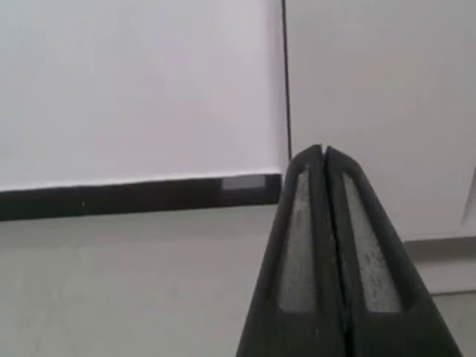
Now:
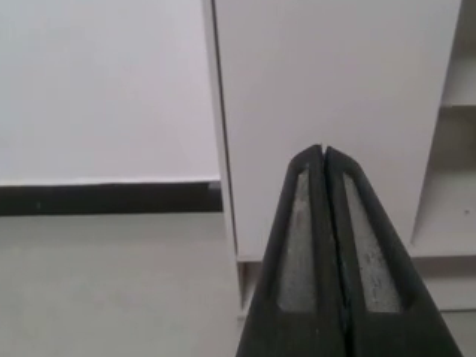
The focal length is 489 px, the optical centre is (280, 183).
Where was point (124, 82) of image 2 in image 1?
[169, 81]
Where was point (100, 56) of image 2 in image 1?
[146, 56]
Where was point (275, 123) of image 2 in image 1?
[336, 111]
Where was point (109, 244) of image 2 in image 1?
[157, 239]
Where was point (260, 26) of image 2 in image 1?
[325, 18]
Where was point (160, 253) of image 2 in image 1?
[208, 246]
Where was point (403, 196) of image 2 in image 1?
[456, 178]
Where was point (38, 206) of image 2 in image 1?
[85, 206]
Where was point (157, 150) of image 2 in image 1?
[200, 146]
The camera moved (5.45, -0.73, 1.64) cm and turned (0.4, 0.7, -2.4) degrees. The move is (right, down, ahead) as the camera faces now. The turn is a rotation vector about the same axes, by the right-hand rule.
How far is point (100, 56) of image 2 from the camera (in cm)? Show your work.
Match in image 1: (146, 56)
Lens distortion: small
Without the rotation = (146, 56) rotated by (-0.4, -0.7, 2.4) degrees = (145, 54)
Parallax in x = 145 - 100 = 45 px
Pixels from centre = 145 - 280 = -135 px
Depth = (focal length × move right - pixels from centre × move ahead) / parallax = (489 × 5.45 - (-135) × 1.64) / 45 = (2665.05 - (-221.4)) / 45 = 2886.45 / 45 = 64.1 cm
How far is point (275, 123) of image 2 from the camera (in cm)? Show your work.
Match in image 1: (336, 111)
Lens distortion: small
Without the rotation = (336, 111) rotated by (-0.4, -0.7, 2.4) degrees = (333, 117)
Parallax in x = 333 - 275 = 58 px
Pixels from centre = 333 - 280 = 53 px
Depth = (focal length × move right - pixels from centre × move ahead) / parallax = (489 × 5.45 - 53 × 1.64) / 58 = (2665.05 - 86.92) / 58 = 2578.13 / 58 = 44.5 cm
